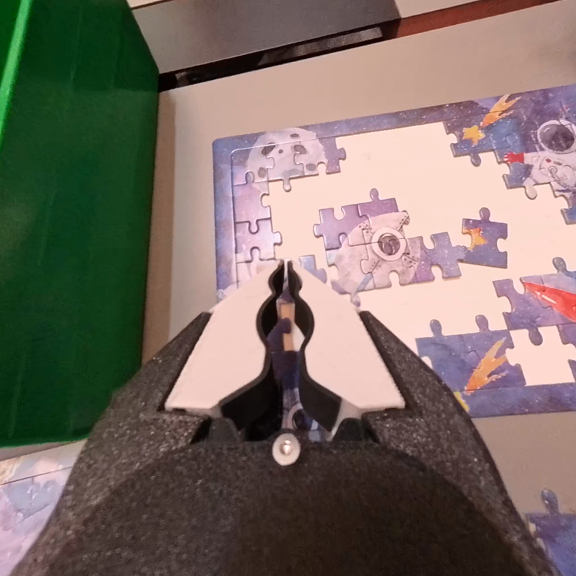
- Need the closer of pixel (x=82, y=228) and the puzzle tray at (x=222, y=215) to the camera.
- pixel (x=82, y=228)
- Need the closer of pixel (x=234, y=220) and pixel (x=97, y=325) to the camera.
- pixel (x=97, y=325)
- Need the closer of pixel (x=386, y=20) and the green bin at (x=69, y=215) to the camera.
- the green bin at (x=69, y=215)
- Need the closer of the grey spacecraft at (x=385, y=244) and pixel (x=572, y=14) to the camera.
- the grey spacecraft at (x=385, y=244)
